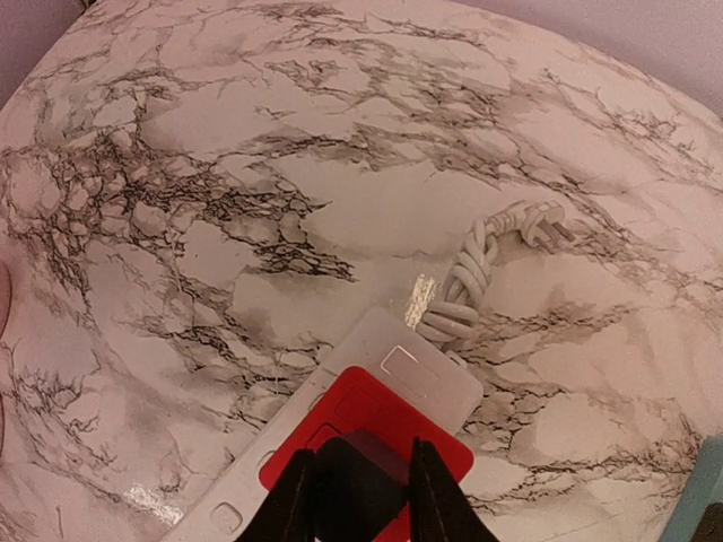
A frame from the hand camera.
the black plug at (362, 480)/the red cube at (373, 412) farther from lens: the red cube
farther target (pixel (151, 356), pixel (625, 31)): pixel (625, 31)
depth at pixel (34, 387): 0.229 m
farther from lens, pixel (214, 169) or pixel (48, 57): pixel (48, 57)
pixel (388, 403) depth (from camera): 0.131 m
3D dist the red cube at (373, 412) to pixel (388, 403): 0.006 m
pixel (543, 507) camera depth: 0.187 m
